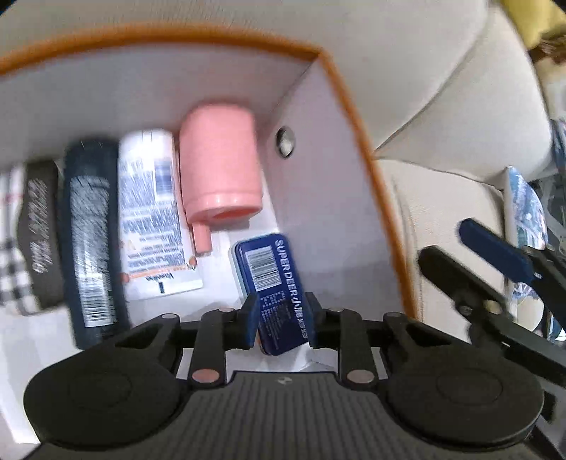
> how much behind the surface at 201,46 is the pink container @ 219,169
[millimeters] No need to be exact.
About 46 mm.
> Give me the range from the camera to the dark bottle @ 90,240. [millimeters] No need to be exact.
About 120 mm.
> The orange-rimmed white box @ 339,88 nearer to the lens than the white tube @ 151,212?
Yes.
